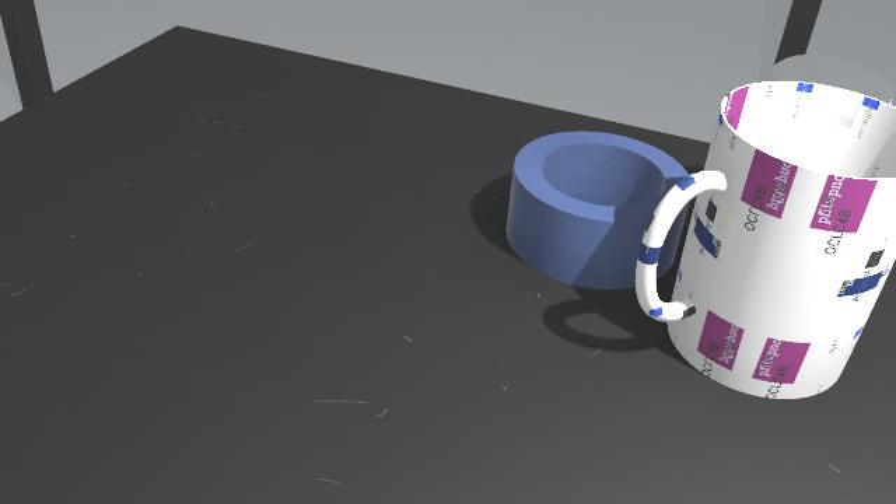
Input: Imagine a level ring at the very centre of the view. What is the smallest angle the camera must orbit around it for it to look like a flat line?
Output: 35 deg
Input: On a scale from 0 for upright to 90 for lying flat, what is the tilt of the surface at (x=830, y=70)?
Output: 90 deg
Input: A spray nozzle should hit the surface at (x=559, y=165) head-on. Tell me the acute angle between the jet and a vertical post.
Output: 90 deg
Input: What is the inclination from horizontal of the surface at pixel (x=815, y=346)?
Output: 89 deg
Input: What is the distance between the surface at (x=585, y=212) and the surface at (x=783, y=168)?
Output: 13.3 cm
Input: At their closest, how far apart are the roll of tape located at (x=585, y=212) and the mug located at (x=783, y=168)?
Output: 1.8 cm
